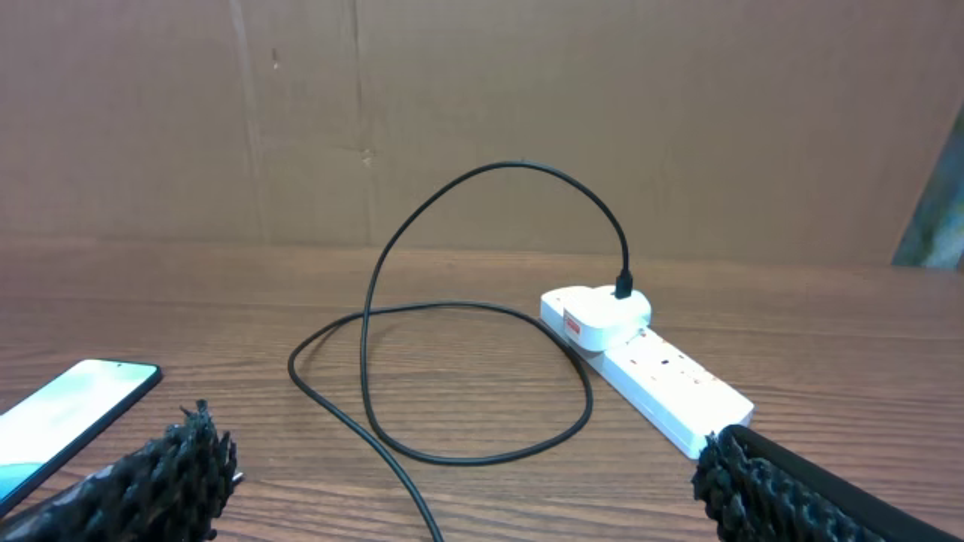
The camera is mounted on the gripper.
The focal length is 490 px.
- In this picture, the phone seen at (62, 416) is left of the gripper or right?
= left
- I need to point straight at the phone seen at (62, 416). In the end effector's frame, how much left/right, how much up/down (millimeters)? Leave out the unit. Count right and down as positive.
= [-296, 167]
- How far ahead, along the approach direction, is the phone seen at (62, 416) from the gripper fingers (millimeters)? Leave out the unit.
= 195
